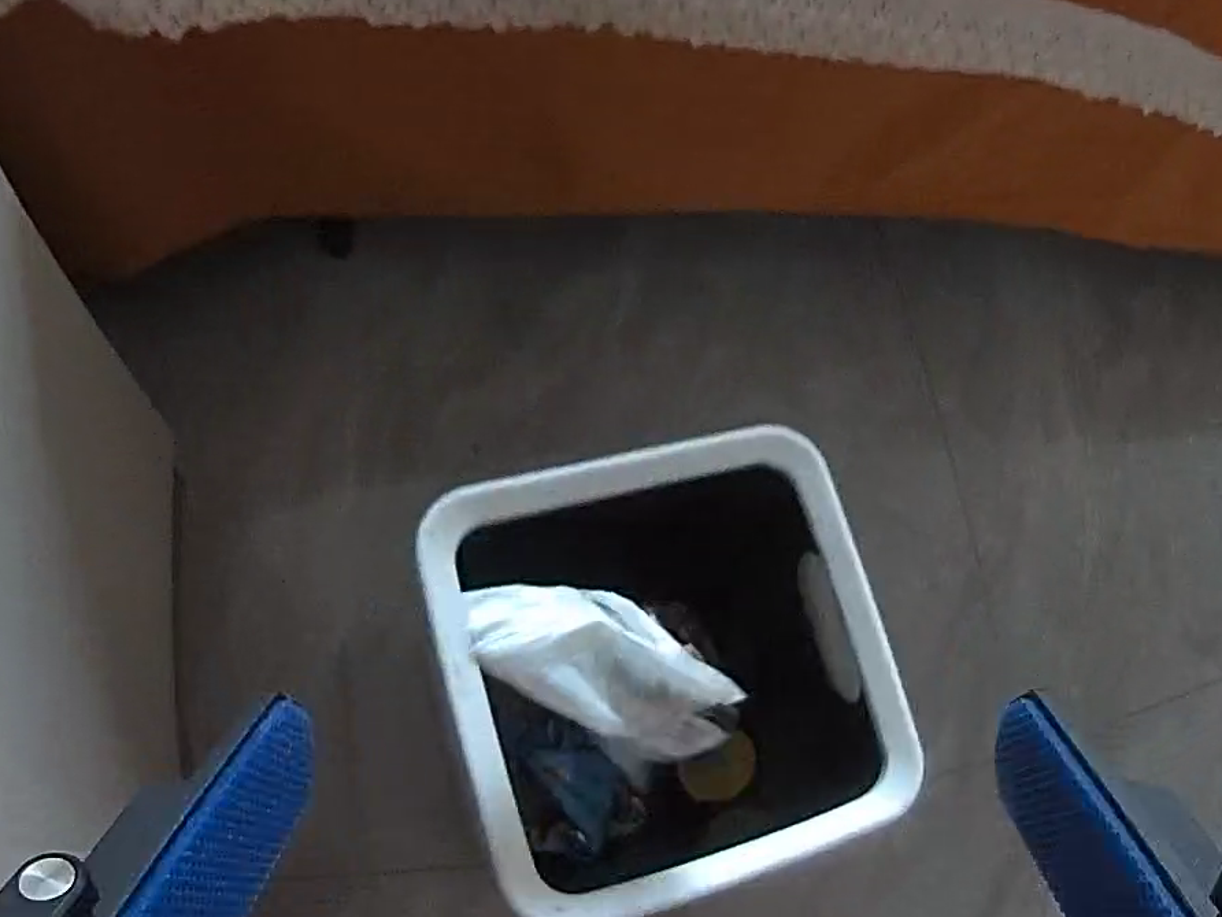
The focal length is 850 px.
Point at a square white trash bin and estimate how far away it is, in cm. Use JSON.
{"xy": [730, 525], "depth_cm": 49.9}
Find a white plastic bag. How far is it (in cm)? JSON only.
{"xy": [587, 655], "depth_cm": 29.0}
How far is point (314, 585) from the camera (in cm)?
63.6
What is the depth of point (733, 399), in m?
0.771
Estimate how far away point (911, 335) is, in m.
0.841
